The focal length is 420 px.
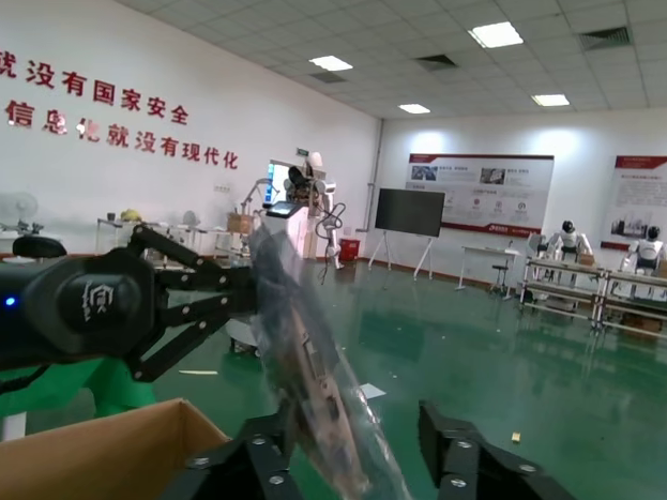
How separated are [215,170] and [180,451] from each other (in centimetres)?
636.0

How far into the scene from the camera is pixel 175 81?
5856 mm

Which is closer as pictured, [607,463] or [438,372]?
[607,463]

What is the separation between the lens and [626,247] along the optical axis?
20.141 feet

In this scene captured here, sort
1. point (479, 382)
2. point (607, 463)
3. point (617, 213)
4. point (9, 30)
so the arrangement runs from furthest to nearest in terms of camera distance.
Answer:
point (617, 213)
point (9, 30)
point (479, 382)
point (607, 463)

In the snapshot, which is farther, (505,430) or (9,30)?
(9,30)

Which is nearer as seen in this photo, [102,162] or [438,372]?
[438,372]

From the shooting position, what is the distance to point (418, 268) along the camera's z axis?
7601 mm

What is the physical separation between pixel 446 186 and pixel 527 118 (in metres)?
1.704

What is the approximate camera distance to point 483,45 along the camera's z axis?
16.173 ft

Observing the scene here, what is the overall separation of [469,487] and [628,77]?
669.3 centimetres

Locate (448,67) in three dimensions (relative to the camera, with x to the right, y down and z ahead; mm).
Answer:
(1583, -2516, 5787)

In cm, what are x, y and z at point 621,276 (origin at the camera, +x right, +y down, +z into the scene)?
(367.4, 34.2, 528.0)

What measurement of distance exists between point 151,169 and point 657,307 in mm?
6846

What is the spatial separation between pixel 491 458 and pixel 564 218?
24.383 ft

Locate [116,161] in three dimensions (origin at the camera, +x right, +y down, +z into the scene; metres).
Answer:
(-2.855, -1.167, 5.499)

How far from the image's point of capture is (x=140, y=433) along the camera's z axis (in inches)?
18.63

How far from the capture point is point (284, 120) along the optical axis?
7.167 meters

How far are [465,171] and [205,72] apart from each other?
4577mm

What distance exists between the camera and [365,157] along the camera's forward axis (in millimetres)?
8439

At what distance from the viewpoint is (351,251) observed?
26.435ft

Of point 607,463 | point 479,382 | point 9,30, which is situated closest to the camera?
point 607,463

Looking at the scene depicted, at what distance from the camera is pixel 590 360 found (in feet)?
13.268
